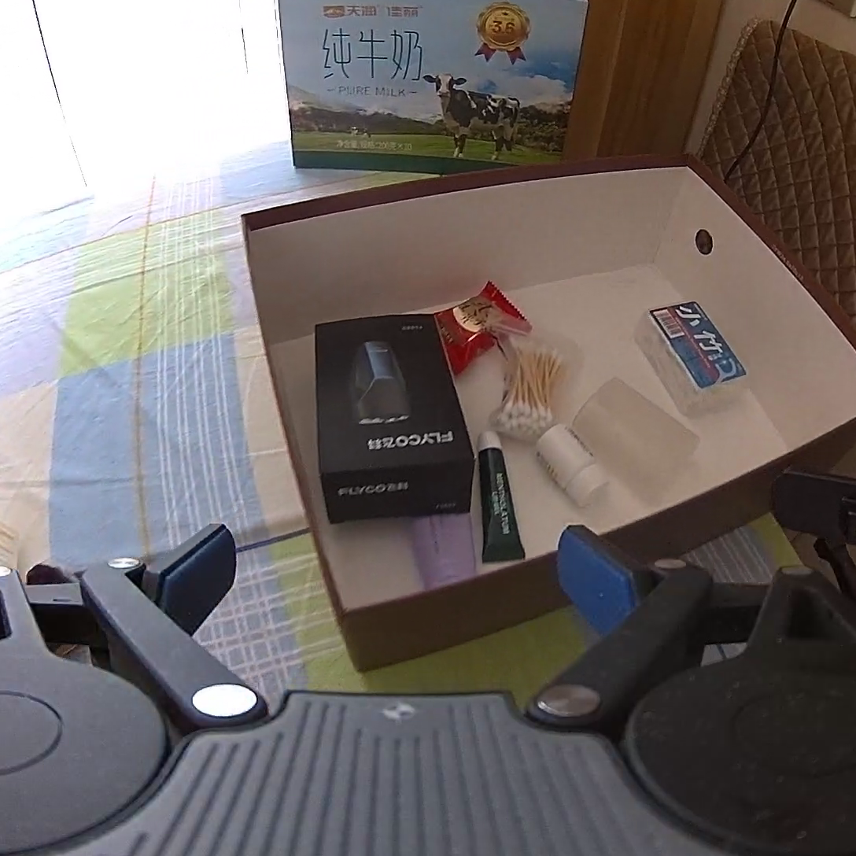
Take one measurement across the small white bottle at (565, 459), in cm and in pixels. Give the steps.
Actual size ≈ 5.0 cm
Opposite edges: (544, 433), (596, 496)
Size in the image = √((596 - 544)² + (496 - 433)²) = 82 px
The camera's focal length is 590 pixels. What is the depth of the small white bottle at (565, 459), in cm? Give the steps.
Distance from the camera = focal length × actual size / size in the image = 590 × 5.0 / 82 = 36.0 cm
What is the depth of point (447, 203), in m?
0.371
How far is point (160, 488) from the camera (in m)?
0.353
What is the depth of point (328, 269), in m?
0.385
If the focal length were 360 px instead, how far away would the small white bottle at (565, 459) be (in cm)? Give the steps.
Distance from the camera = focal length × actual size / size in the image = 360 × 5.0 / 82 = 22.0 cm
